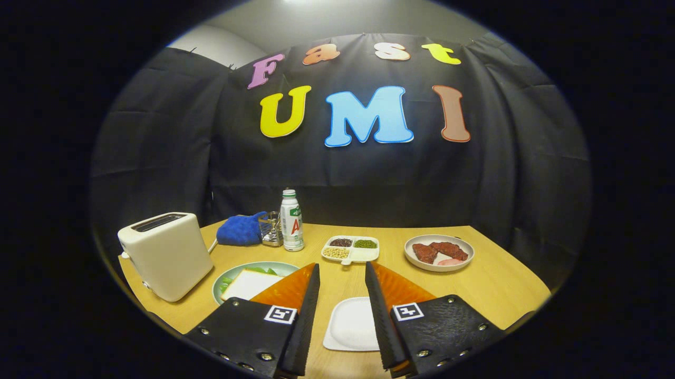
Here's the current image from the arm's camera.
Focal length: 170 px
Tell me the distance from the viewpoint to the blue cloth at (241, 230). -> 51.6cm
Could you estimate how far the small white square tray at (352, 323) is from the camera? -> 20.3cm
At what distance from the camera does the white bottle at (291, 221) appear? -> 48.2cm
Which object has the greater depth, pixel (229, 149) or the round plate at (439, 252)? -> pixel (229, 149)
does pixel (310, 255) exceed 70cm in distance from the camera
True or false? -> false
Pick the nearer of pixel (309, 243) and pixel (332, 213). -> pixel (309, 243)
